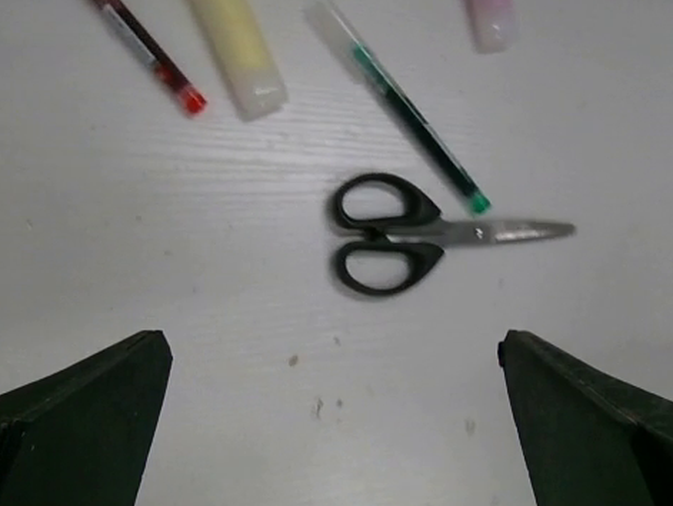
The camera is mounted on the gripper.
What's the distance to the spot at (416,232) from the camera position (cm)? around 29.8 cm
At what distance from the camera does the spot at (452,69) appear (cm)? around 31.9 cm
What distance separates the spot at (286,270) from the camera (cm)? around 27.7 cm
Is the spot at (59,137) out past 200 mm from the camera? yes
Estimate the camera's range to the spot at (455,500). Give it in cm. around 29.5 cm
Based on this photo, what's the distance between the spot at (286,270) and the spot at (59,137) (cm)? around 11.6 cm
